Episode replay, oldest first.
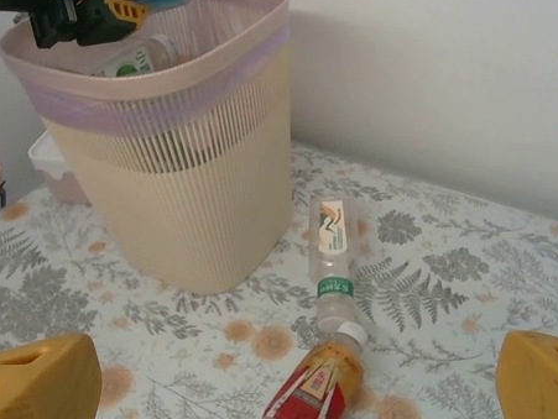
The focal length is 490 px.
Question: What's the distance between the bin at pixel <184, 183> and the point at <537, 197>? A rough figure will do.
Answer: About 504 mm apart.

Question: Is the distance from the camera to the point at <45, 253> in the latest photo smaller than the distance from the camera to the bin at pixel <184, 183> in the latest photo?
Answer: No.

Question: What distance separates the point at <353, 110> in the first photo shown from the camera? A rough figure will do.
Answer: Around 767 mm.

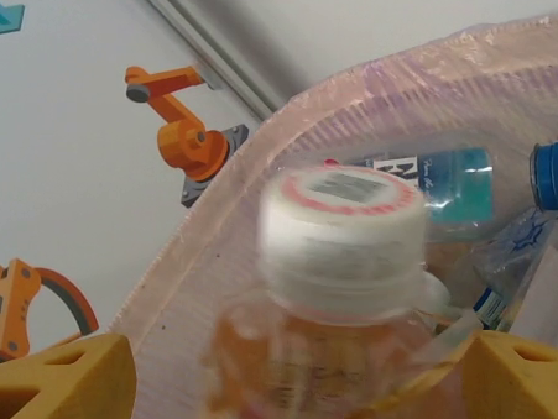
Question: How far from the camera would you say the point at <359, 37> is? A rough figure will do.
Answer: 500 mm, roughly.

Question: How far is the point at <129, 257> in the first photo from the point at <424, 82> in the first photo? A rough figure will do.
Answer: The distance is about 461 mm.

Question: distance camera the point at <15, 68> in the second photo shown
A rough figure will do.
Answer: Close to 474 mm.

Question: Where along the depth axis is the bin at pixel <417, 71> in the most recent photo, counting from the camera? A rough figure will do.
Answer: Roughly 252 mm from the viewpoint.

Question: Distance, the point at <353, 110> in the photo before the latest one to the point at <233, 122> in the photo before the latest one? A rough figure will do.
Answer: The distance is about 363 mm.

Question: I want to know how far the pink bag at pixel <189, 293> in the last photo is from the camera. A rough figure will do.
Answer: Estimated at 290 mm.

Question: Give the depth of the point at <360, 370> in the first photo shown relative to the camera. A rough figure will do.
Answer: I'd say 459 mm.

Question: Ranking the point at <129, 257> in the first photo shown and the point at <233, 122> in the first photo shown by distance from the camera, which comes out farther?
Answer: I think the point at <129, 257> in the first photo shown.

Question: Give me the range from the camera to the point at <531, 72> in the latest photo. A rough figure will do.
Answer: I'd say 203 mm.

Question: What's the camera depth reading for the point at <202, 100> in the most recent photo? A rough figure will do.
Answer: Roughly 580 mm from the viewpoint.

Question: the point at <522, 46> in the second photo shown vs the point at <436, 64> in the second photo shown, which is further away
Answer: Looks like the point at <436, 64> in the second photo shown.

